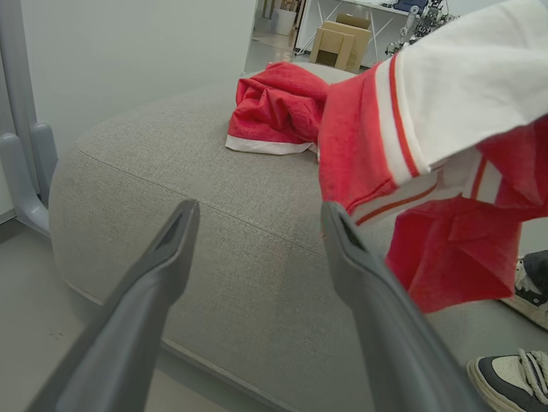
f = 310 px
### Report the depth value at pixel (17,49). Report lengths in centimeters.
46.7 centimeters.

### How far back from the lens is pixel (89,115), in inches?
26.1 inches.

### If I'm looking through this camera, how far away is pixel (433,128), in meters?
0.150 meters.

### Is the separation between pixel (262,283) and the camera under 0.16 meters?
Nope.

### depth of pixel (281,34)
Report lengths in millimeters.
4629 millimeters.

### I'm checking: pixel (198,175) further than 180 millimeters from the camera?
Yep.

